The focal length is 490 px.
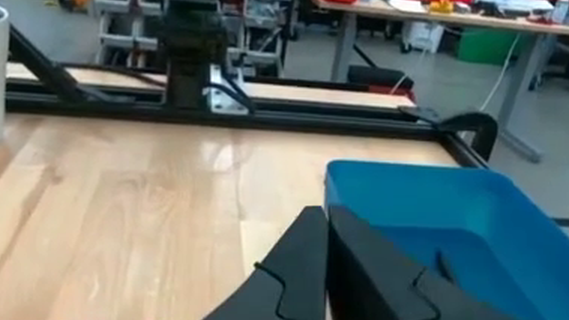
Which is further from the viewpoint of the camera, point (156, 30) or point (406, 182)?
point (156, 30)

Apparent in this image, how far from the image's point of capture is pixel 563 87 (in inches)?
169.22

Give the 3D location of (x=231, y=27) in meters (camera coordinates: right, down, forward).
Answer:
(-0.242, -0.604, 2.190)

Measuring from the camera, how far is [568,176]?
8.944 feet

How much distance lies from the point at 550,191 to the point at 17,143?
261.4 centimetres

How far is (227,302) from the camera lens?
0.06m

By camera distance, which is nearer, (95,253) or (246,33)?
(95,253)

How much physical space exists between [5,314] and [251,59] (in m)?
2.01

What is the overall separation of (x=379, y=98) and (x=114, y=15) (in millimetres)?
1758

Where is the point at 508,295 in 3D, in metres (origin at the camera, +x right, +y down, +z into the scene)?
(0.190, 0.115, 0.418)

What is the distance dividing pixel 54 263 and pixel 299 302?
1.205 ft

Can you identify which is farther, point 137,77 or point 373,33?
point 373,33

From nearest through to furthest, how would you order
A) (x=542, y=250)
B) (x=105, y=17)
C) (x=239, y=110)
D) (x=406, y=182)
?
(x=542, y=250) < (x=406, y=182) < (x=239, y=110) < (x=105, y=17)

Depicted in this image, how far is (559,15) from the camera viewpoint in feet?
8.50

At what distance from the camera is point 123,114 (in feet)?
2.02

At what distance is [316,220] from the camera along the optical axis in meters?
0.10

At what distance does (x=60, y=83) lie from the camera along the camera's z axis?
0.59 m

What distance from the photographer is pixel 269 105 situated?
2.278 ft

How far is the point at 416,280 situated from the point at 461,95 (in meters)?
3.64

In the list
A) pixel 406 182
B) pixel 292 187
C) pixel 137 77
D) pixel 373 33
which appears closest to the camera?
pixel 406 182

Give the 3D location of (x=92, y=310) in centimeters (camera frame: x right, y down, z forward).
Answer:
(-13.6, 10.6, 34.3)

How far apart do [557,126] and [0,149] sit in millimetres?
3666

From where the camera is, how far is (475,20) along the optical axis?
2.31 meters
